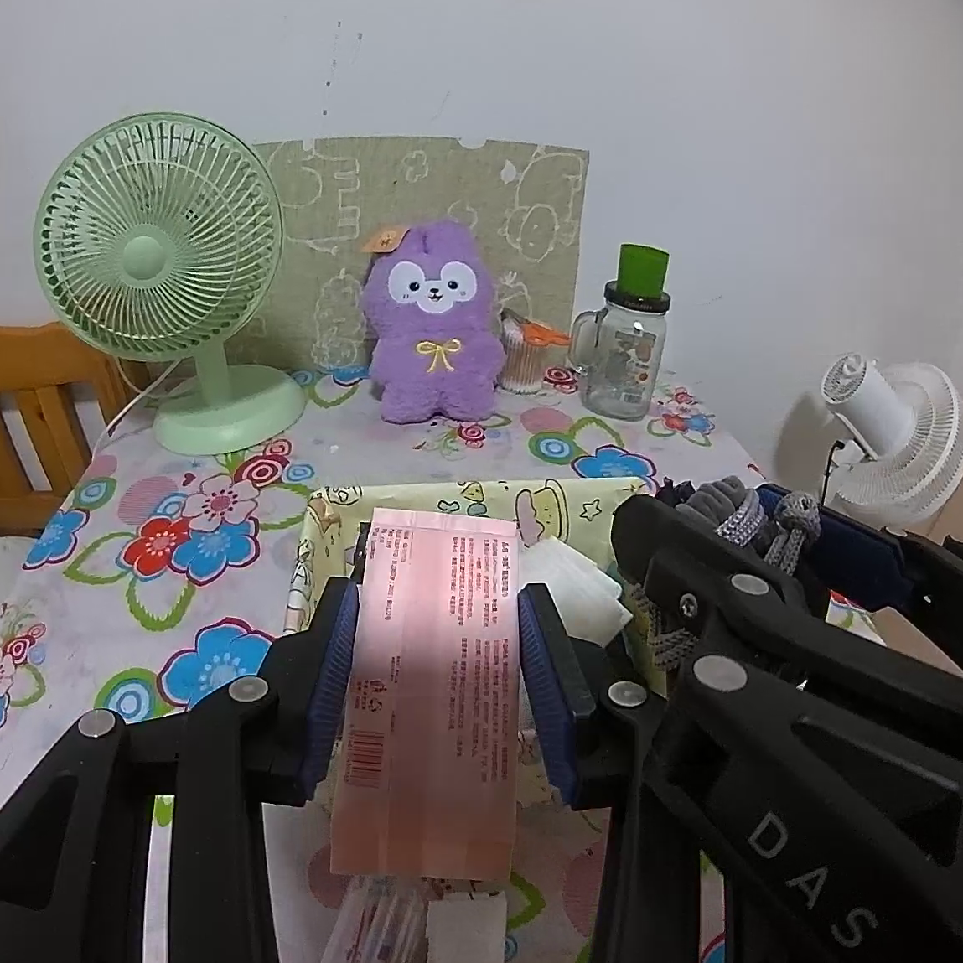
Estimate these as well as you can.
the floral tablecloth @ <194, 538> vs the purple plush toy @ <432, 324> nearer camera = floral tablecloth
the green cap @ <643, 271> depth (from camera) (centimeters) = 45.9
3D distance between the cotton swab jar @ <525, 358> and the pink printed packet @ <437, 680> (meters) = 0.494
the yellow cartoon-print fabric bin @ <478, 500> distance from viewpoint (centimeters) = 28.6
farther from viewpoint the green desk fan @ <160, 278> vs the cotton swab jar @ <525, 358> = cotton swab jar
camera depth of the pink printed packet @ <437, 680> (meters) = 0.107
